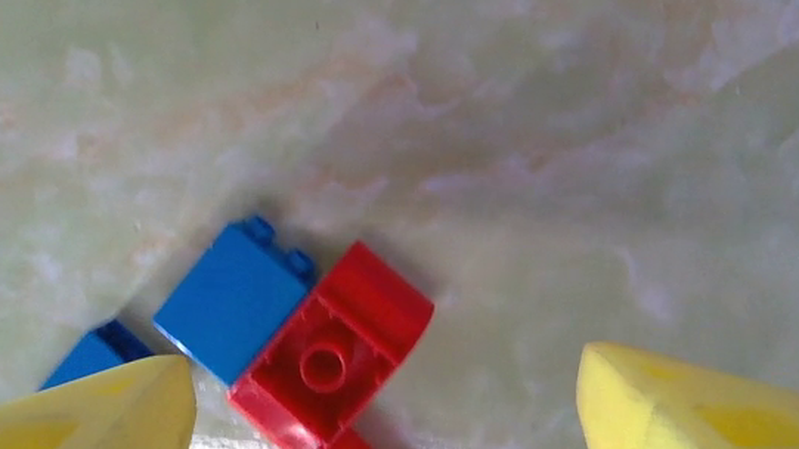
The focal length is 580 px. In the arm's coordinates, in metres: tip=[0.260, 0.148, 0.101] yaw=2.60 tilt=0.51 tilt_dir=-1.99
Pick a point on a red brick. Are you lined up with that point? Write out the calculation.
Red brick: pixel (333, 350)
Where the gripper would land: (400, 295)
Gap right in the image: about -0.020 m
Gap up in the image: about -0.014 m
Image right, in the arm's axes = (cos(yaw), sin(yaw)) = (cos(2.60), sin(2.60)) = (-0.857, 0.516)
Image up, in the arm's axes = (-sin(yaw), cos(yaw)) = (-0.516, -0.857)
Move = gap right * image right + gap up * image up = -0.020 * (-0.857, 0.516) + (-0.014) * (-0.516, -0.857) = (0.024, 0.002) m
Goal = tip + move = (0.260, 0.148) + (0.024, 0.002) = (0.284, 0.150) m
Length of the move = sqrt(0.024^2 + 0.002^2) = 0.024 m
Lined up (within 0.02 m)? 0.024 >= 0.02, so no
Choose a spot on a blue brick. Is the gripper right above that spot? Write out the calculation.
Blue brick: pixel (234, 297)
Where the gripper would land: (400, 295)
Gap right in the image: about -0.050 m
Gap up in the image: about 0.000 m
Image right, in the arm's axes = (cos(yaw), sin(yaw)) = (cos(2.60), sin(2.60)) = (-0.857, 0.516)
Image up, in the arm's axes = (-sin(yaw), cos(yaw)) = (-0.516, -0.857)
Move = gap right * image right + gap up * image up = -0.050 * (-0.857, 0.516) + 0.000 * (-0.516, -0.857) = (0.043, -0.026) m
Goal = tip + move = (0.260, 0.148) + (0.043, -0.026) = (0.303, 0.122) m
Length of the move = sqrt(0.043^2 + (-0.026)^2) = 0.050 m
Lined up (within 0.02 m)? 0.050 >= 0.02, so no
